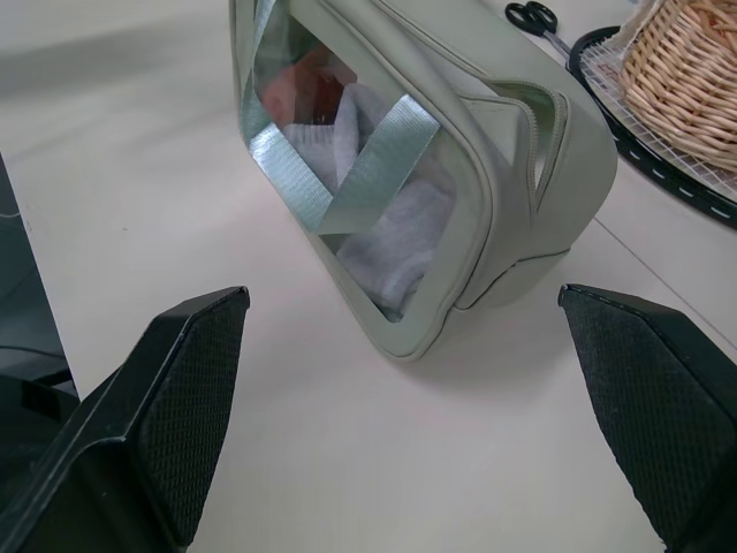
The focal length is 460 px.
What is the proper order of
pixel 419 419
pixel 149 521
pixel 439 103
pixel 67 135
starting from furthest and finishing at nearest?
pixel 67 135 → pixel 419 419 → pixel 439 103 → pixel 149 521

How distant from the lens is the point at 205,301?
91 mm

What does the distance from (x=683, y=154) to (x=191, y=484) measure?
19.17 inches

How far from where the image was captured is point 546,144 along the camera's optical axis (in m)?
0.188

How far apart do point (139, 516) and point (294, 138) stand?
0.833ft

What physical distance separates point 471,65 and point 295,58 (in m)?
0.109

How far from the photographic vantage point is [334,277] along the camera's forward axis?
0.973 ft

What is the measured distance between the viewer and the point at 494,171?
16.8cm

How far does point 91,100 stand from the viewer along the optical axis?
0.379 metres

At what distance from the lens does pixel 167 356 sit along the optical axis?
0.066 meters

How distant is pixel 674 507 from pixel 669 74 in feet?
1.466

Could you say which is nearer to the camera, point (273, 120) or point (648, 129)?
point (273, 120)

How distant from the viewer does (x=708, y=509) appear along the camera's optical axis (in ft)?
0.198

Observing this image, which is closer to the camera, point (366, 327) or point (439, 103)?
point (439, 103)

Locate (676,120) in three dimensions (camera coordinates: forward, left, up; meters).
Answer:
(0.397, -0.277, 0.138)

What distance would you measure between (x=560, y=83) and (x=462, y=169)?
2.63 inches

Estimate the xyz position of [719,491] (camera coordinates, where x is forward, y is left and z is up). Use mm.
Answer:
(60, -48, -29)

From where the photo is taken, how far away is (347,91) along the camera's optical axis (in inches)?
10.85

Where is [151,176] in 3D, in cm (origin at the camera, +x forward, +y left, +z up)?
(33.8, 15.8, 7.5)

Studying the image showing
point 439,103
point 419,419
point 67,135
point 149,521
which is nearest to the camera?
point 149,521

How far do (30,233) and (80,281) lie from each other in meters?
0.057

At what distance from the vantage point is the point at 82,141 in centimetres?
35.2
